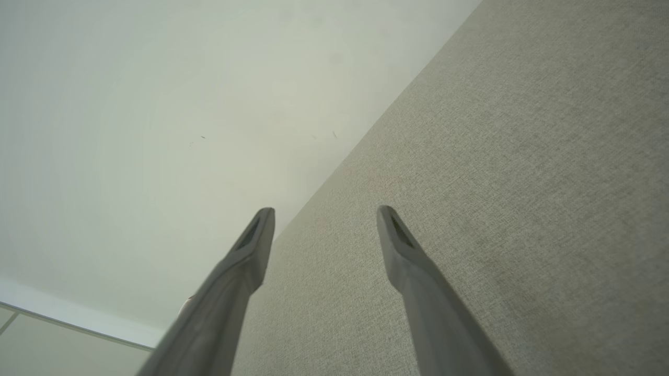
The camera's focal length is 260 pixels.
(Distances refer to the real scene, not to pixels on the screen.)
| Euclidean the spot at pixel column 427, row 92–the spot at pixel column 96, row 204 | 35.4 inches. |
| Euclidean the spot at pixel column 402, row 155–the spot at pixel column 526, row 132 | 5.1 inches. |
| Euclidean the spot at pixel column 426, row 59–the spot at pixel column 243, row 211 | 23.1 inches. |
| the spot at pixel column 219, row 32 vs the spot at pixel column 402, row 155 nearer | The spot at pixel column 402, row 155. |
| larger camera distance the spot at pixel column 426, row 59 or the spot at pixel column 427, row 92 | The spot at pixel column 426, row 59. |
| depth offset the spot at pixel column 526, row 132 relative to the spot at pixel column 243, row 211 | -21.6 inches. |
